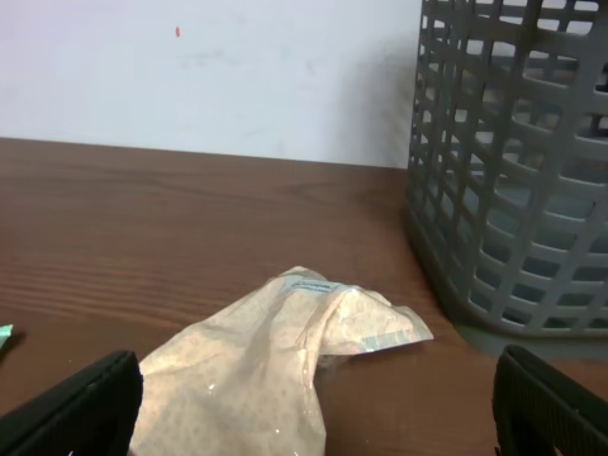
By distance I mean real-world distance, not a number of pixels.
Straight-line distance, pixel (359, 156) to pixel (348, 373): 38 centimetres.
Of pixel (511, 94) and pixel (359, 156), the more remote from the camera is pixel (359, 156).
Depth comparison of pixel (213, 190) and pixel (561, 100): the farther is pixel (213, 190).
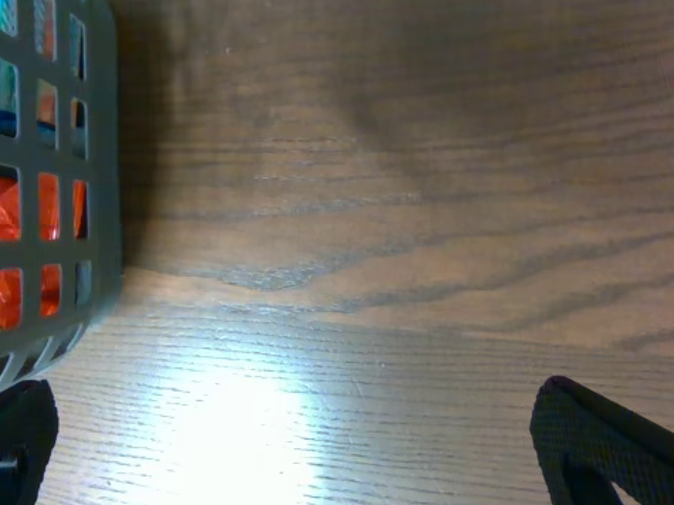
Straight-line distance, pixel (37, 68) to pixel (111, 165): 7 centimetres.
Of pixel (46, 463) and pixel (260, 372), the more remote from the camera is pixel (260, 372).
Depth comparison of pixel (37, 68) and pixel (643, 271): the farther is pixel (643, 271).
